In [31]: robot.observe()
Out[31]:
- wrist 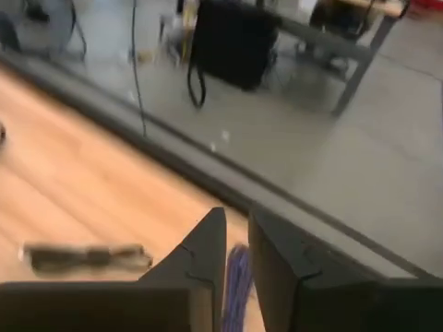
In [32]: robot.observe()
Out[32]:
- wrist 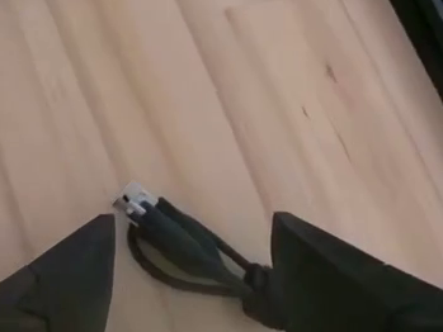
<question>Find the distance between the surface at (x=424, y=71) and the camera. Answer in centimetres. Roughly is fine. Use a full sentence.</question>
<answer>The surface at (x=424, y=71) lies at roughly 25 centimeters from the camera.</answer>
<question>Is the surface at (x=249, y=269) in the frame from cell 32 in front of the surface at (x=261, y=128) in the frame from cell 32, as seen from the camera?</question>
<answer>yep</answer>
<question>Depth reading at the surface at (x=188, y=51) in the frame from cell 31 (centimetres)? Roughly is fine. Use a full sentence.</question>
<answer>The surface at (x=188, y=51) in the frame from cell 31 has a depth from the camera of 287 centimeters.</answer>
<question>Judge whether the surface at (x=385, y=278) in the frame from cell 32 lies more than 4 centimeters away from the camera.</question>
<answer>yep</answer>
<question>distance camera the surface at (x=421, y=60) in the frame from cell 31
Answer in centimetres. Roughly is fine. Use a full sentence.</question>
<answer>Measured from the camera, the surface at (x=421, y=60) in the frame from cell 31 is 348 centimeters away.</answer>
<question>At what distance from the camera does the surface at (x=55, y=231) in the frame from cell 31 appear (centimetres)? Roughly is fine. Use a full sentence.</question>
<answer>The photo places the surface at (x=55, y=231) in the frame from cell 31 at a depth of 30 centimeters.</answer>
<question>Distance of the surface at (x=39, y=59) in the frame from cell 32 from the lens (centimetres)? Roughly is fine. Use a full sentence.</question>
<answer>The surface at (x=39, y=59) in the frame from cell 32 has a depth from the camera of 15 centimeters.</answer>
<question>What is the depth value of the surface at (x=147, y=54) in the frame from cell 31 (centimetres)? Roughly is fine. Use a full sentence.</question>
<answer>The range from the camera to the surface at (x=147, y=54) in the frame from cell 31 is 266 centimeters.</answer>
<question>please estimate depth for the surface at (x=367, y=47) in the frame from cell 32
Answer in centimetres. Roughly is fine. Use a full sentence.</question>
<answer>Relative to the camera, the surface at (x=367, y=47) in the frame from cell 32 sits at a depth of 24 centimeters.</answer>
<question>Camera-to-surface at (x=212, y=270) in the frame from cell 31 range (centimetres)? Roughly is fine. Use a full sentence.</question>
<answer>Relative to the camera, the surface at (x=212, y=270) in the frame from cell 31 sits at a depth of 6 centimeters.</answer>
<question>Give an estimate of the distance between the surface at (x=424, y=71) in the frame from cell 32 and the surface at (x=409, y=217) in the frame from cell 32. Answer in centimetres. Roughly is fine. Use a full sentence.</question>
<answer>Taking depth into account, the surface at (x=424, y=71) in the frame from cell 32 and the surface at (x=409, y=217) in the frame from cell 32 are 9 centimeters apart.</answer>
